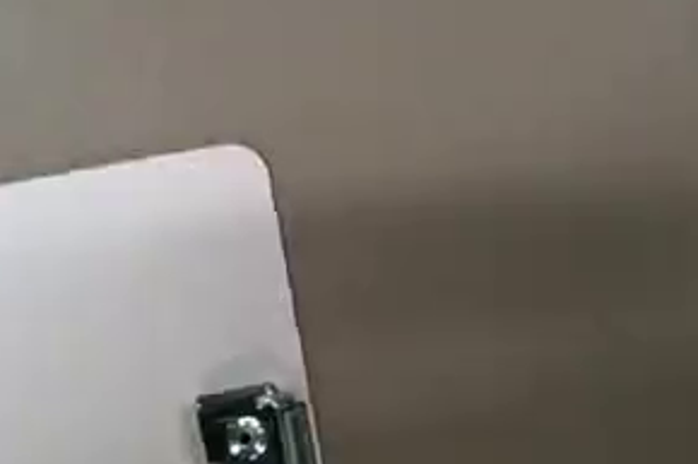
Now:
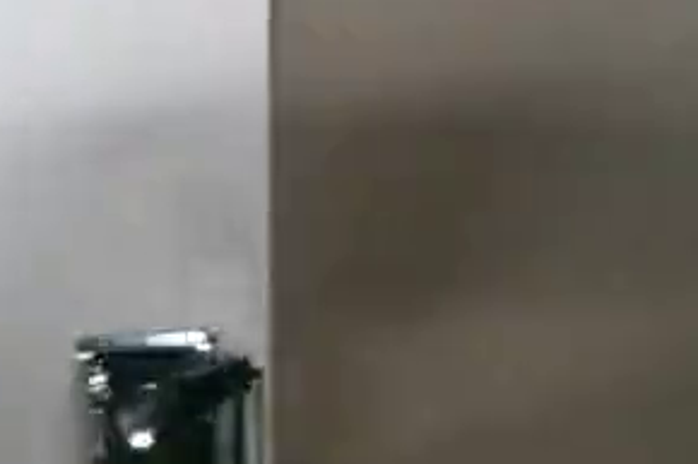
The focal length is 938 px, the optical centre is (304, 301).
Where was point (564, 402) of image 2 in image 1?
[501, 440]
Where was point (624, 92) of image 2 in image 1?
[547, 257]
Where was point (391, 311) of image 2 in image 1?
[401, 377]
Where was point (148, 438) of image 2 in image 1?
[260, 443]
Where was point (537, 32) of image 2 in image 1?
[499, 220]
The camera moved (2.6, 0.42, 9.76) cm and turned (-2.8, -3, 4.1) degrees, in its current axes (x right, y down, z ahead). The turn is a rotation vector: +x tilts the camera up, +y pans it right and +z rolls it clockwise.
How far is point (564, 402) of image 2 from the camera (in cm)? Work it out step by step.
In image 1: (501, 440)
Lens distortion: small
Without the rotation = (501, 440) rotated by (2.8, 3, -4.1) degrees = (560, 379)
Shift in y = 379 - 402 = -23 px
Pixels from centre = 379 - 301 = 78 px
Depth = (focal length * move down - pixels from centre * move ahead) / shift = (938 * 0.42 - 78 * 9.76) / (-23) = (393.96 - 761.28) / (-23) = -367.32 / (-23) = 16.0 cm
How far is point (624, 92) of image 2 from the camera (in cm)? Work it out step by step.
In image 1: (547, 257)
Lens distortion: small
Without the rotation = (547, 257) rotated by (2.8, 3, -4.1) degrees = (596, 191)
Shift in y = 191 - 92 = 99 px
Pixels from centre = 191 - 301 = -110 px
Depth = (focal length * move down - pixels from centre * move ahead) / shift = (938 * 0.42 - (-110) * 9.76) / 99 = (393.96 - (-1073.6)) / 99 = 1467.56 / 99 = 14.8 cm
